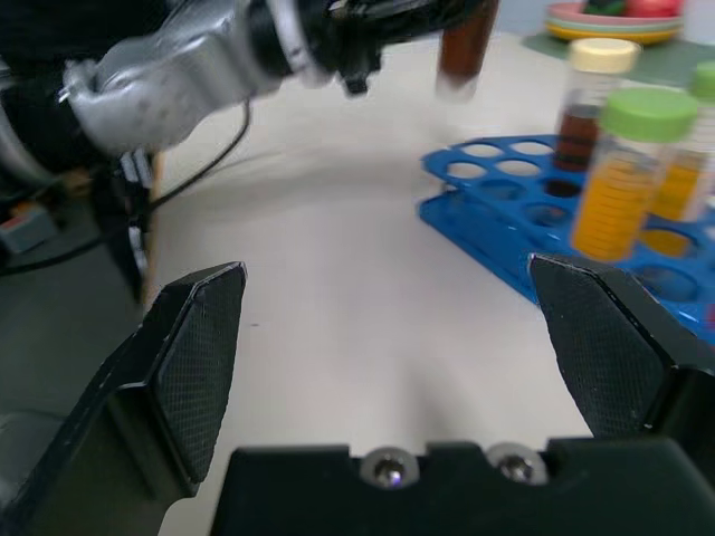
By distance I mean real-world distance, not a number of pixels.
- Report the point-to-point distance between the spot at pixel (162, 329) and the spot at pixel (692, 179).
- around 260 mm
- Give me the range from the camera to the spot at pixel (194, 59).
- around 247 mm
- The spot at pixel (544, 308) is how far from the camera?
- around 98 mm
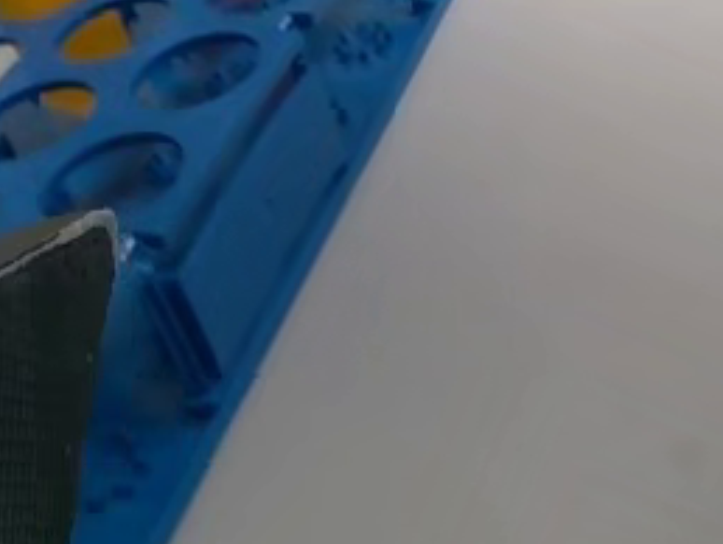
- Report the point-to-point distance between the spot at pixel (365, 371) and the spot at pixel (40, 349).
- around 137 mm
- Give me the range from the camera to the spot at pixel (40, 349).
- around 84 mm
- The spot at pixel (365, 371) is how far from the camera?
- around 218 mm
